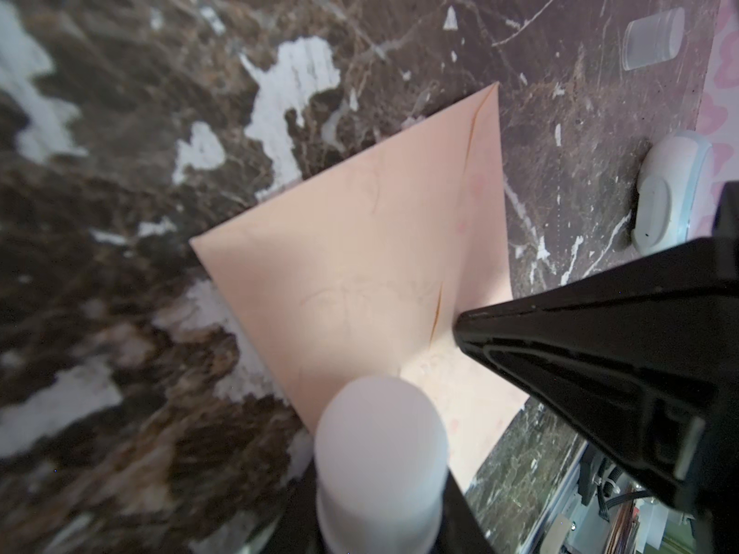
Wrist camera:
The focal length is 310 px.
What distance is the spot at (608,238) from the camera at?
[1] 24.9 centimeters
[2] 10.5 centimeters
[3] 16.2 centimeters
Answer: 1
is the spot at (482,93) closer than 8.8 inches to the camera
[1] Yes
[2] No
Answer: 1
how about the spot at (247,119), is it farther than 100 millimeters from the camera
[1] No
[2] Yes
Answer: 1
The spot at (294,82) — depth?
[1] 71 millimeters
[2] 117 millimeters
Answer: 1
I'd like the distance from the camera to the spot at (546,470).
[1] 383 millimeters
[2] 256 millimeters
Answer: 2
